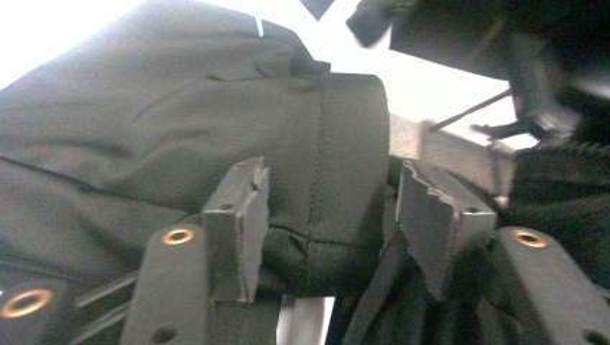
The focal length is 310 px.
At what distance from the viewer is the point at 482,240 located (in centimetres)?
7.2

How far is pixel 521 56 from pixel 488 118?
1.187 feet

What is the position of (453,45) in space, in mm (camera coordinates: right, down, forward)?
(498, -428, 1039)

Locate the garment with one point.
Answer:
(216, 130)

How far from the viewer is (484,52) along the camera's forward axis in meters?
1.060

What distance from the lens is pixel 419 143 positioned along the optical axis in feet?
3.541

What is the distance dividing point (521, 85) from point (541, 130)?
12.7 cm

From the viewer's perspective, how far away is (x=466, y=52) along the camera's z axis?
1.063 metres

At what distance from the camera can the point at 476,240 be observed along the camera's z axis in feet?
0.236

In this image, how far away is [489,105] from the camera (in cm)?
97.7

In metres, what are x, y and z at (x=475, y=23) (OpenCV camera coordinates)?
(0.535, -0.469, 0.974)

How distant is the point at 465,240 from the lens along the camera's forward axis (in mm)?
71

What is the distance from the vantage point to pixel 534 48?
2.533 ft
